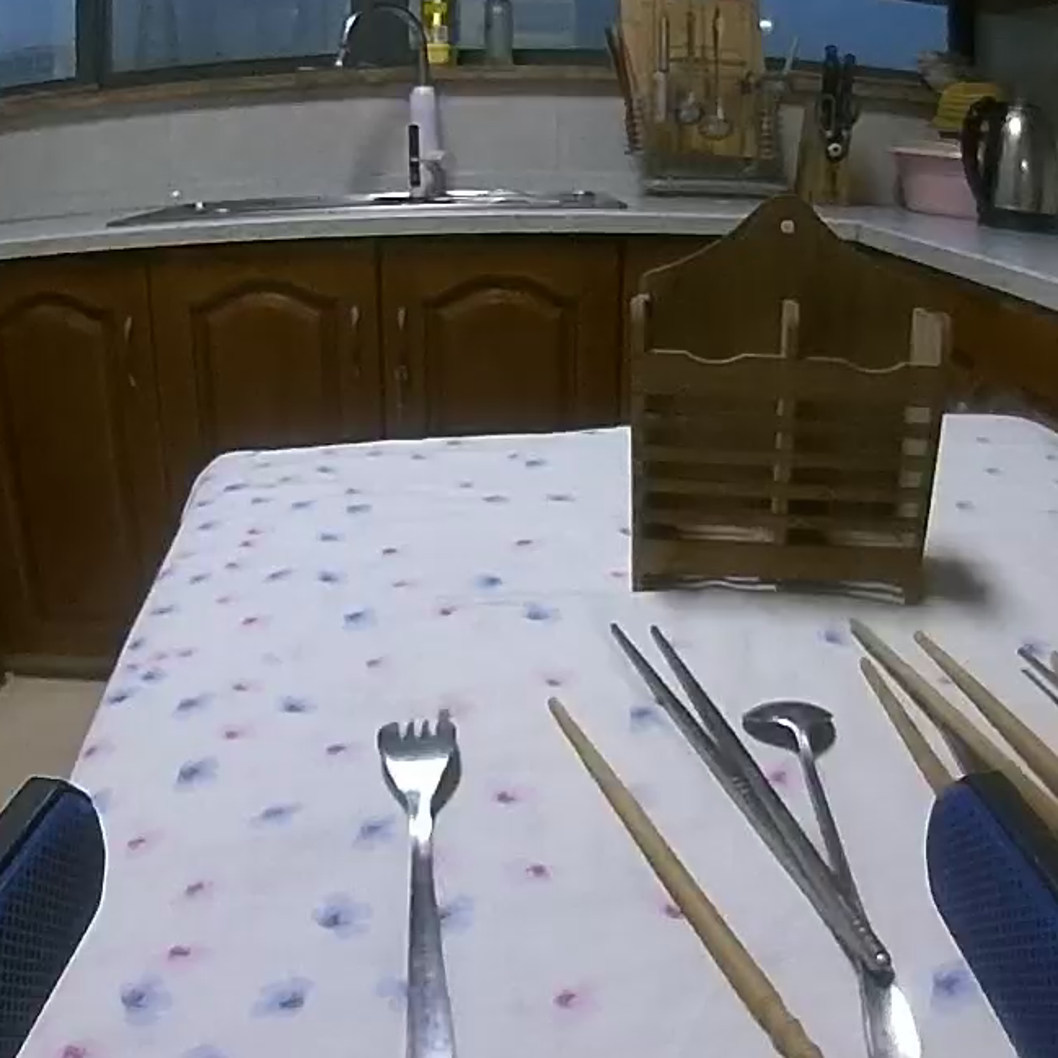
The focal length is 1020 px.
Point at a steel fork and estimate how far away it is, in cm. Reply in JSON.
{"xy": [423, 920], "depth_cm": 25.2}
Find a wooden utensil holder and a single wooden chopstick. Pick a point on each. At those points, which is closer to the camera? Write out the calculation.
Wooden utensil holder: pixel (786, 423), depth ≈ 39.6 cm
Single wooden chopstick: pixel (729, 969), depth ≈ 22.6 cm
Compare the depths: 22.6 < 39.6
Answer: single wooden chopstick
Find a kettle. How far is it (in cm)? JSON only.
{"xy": [1014, 162], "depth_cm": 147.7}
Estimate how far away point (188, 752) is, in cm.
33.1
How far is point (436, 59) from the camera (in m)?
1.839
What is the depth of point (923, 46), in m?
1.919
